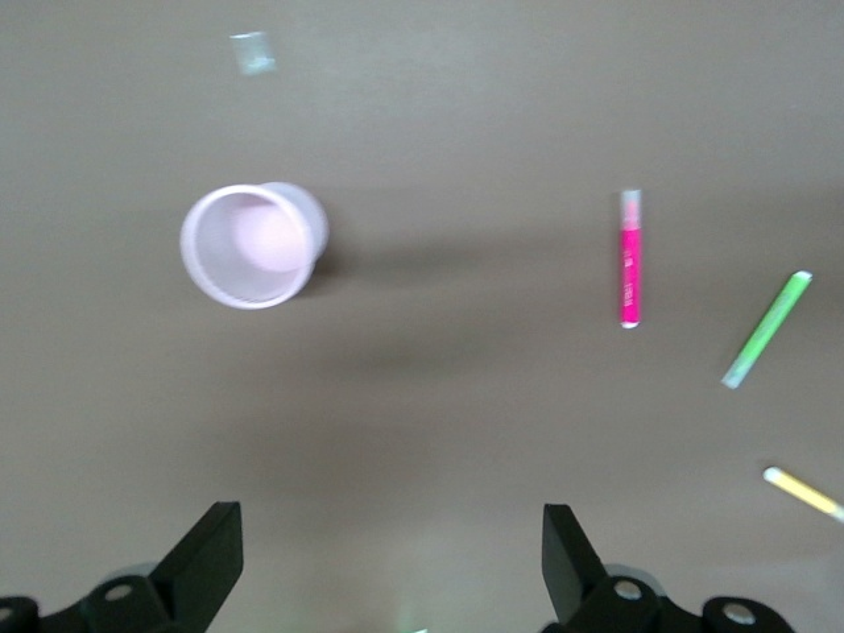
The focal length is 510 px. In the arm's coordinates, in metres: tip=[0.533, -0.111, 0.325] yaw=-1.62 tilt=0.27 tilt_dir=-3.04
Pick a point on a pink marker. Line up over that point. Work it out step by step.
Pink marker: pixel (631, 198)
Where the gripper would land: (398, 266)
Offset right in the image ≈ 0.214 m
Offset up in the image ≈ 0.057 m
Image right, in the arm's axes = (cos(yaw), sin(yaw)) = (cos(-1.62), sin(-1.62)) = (-0.049, -0.999)
Image up, in the arm's axes = (-sin(yaw), cos(yaw)) = (0.999, -0.049)
Move = offset right · image right + offset up · image up = 0.214 · (-0.049, -0.999) + 0.057 · (0.999, -0.049) = (0.046, -0.217) m
New position = tip + move = (0.533, -0.111) + (0.046, -0.217) = (0.579, -0.328) m
Distance to move = √(0.046² + (-0.217)²) = 0.222 m
Lined up before moving (within 0.02 m)? 0.222 ≥ 0.02, so no
